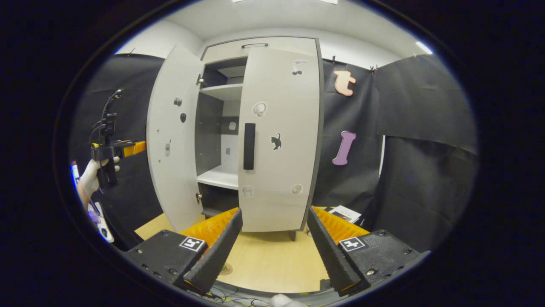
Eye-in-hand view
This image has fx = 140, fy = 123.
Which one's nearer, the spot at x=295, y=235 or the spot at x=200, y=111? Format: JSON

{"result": "spot at x=200, y=111"}

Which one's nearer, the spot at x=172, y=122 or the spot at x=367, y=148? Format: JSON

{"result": "spot at x=172, y=122"}

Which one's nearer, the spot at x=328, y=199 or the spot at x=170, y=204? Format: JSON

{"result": "spot at x=170, y=204"}

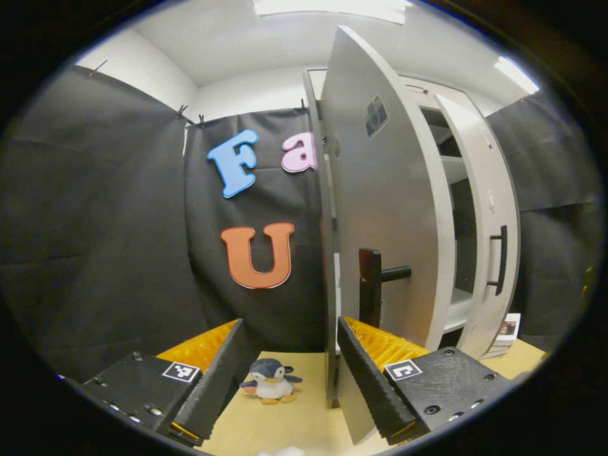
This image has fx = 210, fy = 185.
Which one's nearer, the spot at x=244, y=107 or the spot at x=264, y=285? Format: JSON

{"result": "spot at x=264, y=285"}

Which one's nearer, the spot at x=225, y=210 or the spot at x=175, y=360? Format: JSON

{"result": "spot at x=175, y=360"}

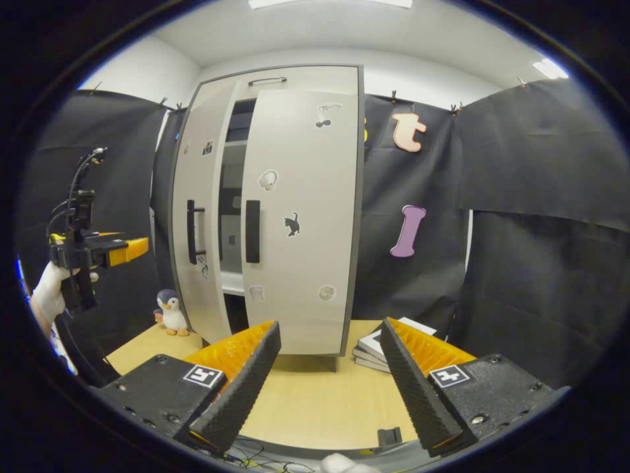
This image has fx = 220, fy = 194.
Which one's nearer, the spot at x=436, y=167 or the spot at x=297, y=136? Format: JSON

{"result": "spot at x=297, y=136"}

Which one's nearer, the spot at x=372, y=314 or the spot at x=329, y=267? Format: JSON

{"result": "spot at x=329, y=267"}

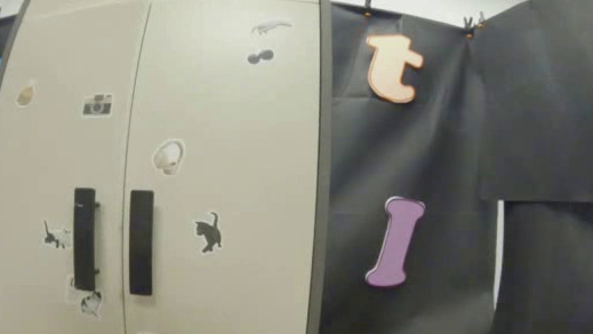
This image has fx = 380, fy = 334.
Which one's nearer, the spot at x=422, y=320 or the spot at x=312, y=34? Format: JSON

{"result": "spot at x=312, y=34"}

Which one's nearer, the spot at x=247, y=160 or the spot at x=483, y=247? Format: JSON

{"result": "spot at x=247, y=160"}

